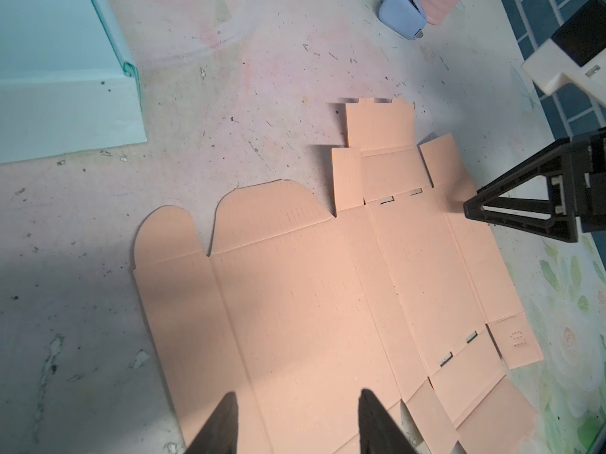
In this photo, is the small blue sharpener on the right or the left side of the gripper?
Answer:
Right
Tell me whether the small blue sharpener needs to go down or up in the image to reach the paper box at column 323, row 306.
Answer:
Down
is the paper box at column 323, row 306 on the left or right of the robot's hand in this shot?
Answer:
Right
Does 5.4 inches of forward motion undershoot the paper box at column 323, row 306, in terms of where the gripper's fingertips end up? Yes or no?
Answer:
No
The paper box at column 323, row 306 stays put; to reach it, must the small blue sharpener move farther from the camera or closer to it?
Answer:
Closer
